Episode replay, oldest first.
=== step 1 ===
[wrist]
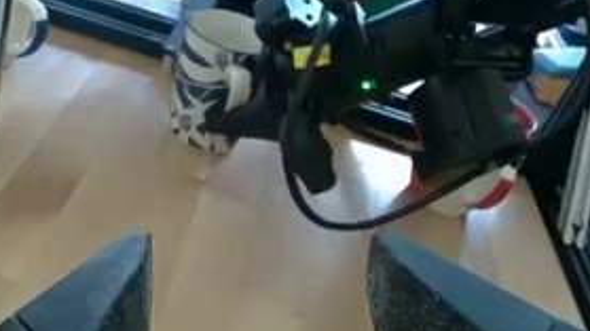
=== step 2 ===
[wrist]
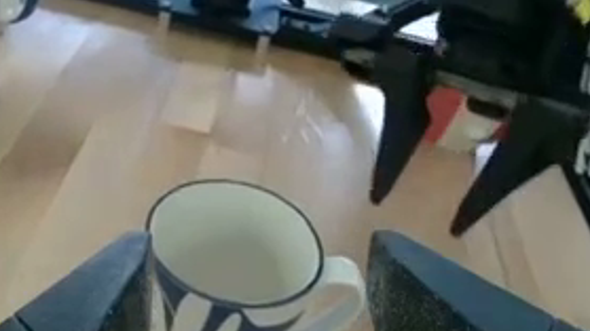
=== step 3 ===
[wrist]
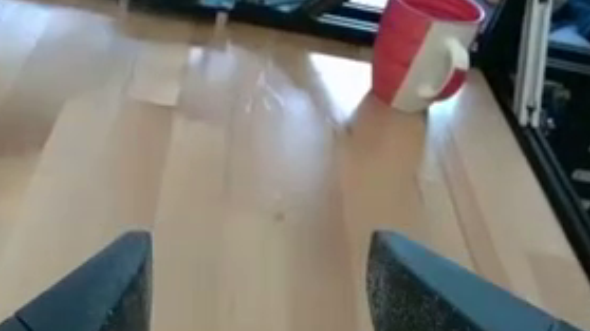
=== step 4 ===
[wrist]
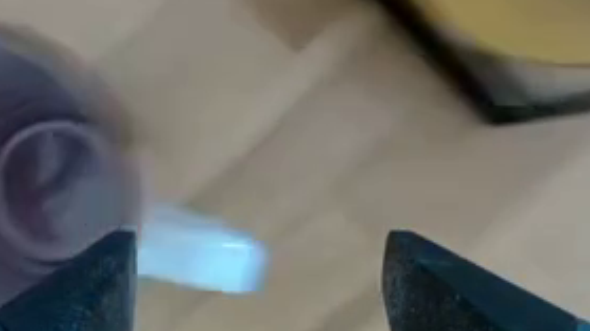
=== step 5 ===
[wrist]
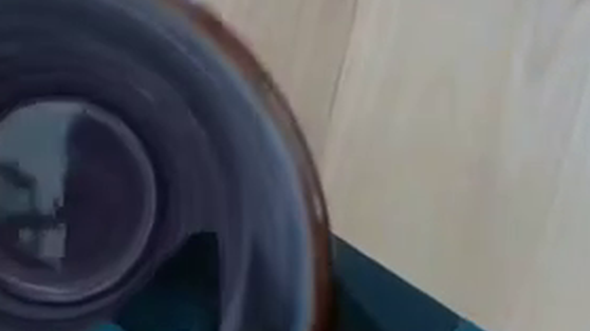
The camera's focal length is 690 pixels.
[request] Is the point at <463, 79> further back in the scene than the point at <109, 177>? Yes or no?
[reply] yes
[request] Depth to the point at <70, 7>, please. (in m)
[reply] Estimated at 0.103 metres.
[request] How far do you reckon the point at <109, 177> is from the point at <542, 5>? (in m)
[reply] I get 0.135 metres.
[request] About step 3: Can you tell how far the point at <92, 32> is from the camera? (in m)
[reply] It's 0.660 metres away.
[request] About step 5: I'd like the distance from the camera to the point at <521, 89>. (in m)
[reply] Somewhere near 0.209 metres.
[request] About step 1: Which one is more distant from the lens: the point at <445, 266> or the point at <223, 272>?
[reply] Looks like the point at <223, 272>.
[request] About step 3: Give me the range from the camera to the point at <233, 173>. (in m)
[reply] 0.543 metres.
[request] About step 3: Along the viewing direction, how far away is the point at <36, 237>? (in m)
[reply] Close to 0.435 metres.
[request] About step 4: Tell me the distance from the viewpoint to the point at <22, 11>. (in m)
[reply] It's roughly 0.248 metres from the lens.
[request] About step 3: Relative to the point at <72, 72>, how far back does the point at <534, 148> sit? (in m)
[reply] My estimate is 0.097 metres.
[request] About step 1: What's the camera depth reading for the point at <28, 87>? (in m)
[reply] About 0.607 metres from the camera.
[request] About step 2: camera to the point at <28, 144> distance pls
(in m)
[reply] 0.501 metres, roughly.
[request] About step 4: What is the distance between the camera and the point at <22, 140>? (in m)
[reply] It's about 0.234 metres away.
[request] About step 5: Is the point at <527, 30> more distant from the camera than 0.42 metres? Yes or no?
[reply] no
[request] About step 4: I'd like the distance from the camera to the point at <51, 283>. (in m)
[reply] Somewhere near 0.081 metres.
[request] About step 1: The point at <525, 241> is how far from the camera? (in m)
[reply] It's about 0.679 metres away.
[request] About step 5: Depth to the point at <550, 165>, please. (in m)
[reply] That's 0.213 metres.
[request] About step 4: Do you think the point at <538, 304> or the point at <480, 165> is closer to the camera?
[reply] It looks like the point at <538, 304> is nearer.
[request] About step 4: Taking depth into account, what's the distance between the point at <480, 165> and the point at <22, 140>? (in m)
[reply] I'd say 0.166 metres.
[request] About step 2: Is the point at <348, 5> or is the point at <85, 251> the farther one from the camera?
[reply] That's the point at <348, 5>.
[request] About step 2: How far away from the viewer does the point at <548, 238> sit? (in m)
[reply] I'd say 0.593 metres.
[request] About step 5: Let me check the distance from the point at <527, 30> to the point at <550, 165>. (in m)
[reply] Straight line: 0.040 metres.
